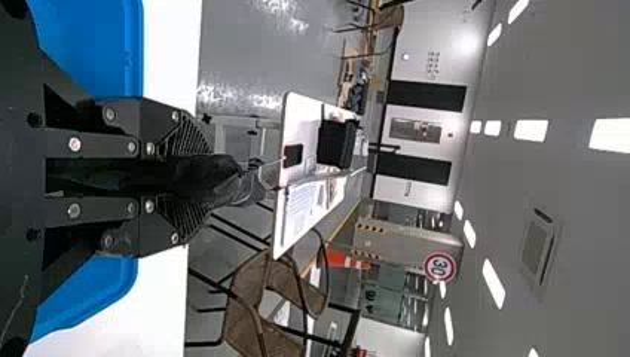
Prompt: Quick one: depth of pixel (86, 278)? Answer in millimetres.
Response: Close to 326 mm.

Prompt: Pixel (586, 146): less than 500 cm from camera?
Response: Yes.

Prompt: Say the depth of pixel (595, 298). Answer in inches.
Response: I'd say 103.0 in.

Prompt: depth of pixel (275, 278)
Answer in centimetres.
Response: The camera is 204.5 cm from pixel (275, 278).

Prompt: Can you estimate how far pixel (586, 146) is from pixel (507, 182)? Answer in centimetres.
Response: About 209.6 cm, straight-line.

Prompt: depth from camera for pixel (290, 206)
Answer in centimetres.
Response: About 121.3 cm.

